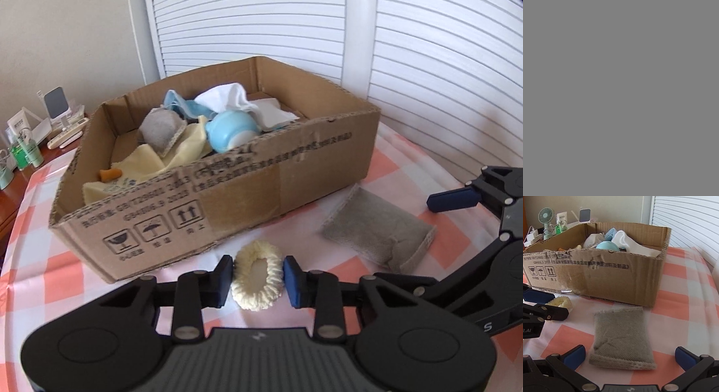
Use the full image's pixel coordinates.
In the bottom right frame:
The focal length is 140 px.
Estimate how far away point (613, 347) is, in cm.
14.4
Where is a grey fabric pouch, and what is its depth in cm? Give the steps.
Location: (621, 339)
Endpoints: (594, 338), (648, 338)
Apparent span = 648 - 594 = 54 px
Actual span: about 6.3 cm
Distance = focal length * actual span / apparent span = 140 * 6.3 / 54 = 16.3 cm
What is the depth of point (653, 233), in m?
0.323
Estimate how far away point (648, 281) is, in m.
0.157
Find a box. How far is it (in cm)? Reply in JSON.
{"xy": [607, 274], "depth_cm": 16.5}
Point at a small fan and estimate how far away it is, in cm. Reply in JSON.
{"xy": [546, 216], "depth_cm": 54.1}
